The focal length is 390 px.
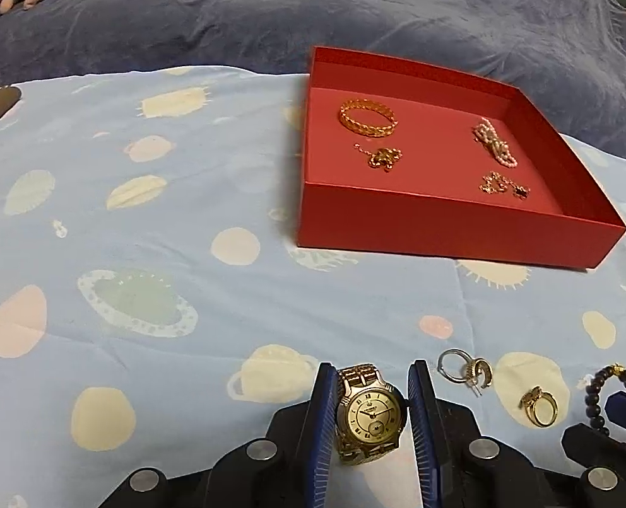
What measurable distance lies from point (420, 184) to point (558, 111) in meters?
0.791

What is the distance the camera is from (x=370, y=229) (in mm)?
229

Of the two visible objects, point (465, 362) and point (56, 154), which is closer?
point (465, 362)

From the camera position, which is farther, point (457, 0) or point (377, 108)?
point (457, 0)

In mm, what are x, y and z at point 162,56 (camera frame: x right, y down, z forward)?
(-347, -435, 744)

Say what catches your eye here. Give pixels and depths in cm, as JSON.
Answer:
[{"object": "gold wristwatch", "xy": [369, 417], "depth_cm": 11.1}]

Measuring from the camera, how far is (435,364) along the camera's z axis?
19.5cm

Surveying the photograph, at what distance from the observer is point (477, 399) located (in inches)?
7.18

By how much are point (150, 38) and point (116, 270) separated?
745 mm

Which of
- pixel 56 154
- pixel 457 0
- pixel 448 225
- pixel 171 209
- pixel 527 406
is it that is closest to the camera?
pixel 527 406

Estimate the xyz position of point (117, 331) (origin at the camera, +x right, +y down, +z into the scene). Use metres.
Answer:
(-0.104, 0.038, 0.184)

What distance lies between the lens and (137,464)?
0.141m

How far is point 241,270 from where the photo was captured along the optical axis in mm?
222

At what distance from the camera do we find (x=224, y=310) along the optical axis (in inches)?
7.99

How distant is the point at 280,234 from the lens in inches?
9.67

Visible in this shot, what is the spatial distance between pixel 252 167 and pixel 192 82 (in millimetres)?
165

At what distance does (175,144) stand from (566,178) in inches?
13.51

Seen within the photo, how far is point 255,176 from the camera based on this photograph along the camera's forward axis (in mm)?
280
